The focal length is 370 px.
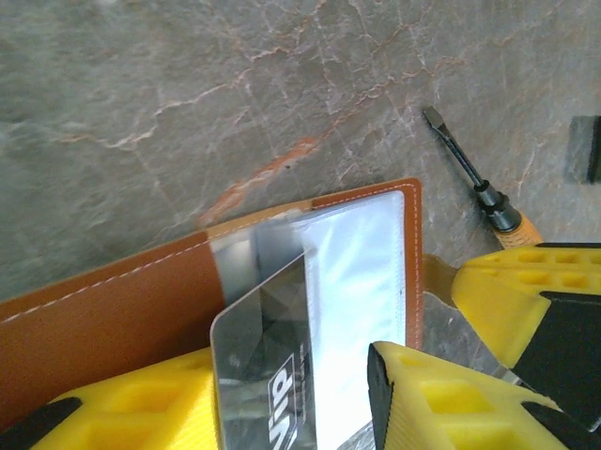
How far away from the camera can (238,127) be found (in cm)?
11.1

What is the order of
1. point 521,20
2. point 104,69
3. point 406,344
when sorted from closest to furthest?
point 104,69 → point 406,344 → point 521,20

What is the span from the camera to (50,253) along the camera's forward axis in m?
0.084

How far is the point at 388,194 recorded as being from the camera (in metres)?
0.145

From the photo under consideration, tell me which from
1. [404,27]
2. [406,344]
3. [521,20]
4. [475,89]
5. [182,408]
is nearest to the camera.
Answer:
[182,408]

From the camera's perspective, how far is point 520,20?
22.3 cm

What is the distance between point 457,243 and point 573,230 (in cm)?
24.6

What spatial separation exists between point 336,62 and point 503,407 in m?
0.116

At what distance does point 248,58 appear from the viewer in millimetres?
109

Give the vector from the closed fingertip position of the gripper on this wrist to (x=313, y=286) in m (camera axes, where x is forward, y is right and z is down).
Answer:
(0.027, 0.004, -0.015)

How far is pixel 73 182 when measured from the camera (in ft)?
0.279

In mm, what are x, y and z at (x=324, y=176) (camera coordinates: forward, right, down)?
(136, 10, -18)

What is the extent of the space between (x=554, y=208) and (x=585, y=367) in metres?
0.240

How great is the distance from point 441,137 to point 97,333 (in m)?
0.166

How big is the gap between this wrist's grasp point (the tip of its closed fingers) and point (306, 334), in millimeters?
23

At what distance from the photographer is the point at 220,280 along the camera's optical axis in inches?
4.37

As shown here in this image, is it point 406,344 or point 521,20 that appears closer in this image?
point 406,344

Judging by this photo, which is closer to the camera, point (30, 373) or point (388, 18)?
point (30, 373)

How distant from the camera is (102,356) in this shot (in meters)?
0.090

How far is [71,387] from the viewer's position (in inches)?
3.41

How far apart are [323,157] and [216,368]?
0.084 metres

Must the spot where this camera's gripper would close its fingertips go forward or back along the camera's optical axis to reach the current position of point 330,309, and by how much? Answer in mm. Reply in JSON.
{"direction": "forward", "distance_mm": 36}

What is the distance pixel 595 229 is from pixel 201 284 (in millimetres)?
507

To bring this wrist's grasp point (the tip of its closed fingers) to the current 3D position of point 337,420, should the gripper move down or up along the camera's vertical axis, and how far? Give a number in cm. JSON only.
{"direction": "down", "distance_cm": 4.1}

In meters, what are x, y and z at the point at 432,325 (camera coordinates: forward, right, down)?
(0.208, 0.077, 0.056)

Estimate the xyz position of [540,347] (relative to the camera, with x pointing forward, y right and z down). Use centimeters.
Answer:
(13.5, 9.0, 4.5)

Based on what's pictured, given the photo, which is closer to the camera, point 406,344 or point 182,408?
point 182,408
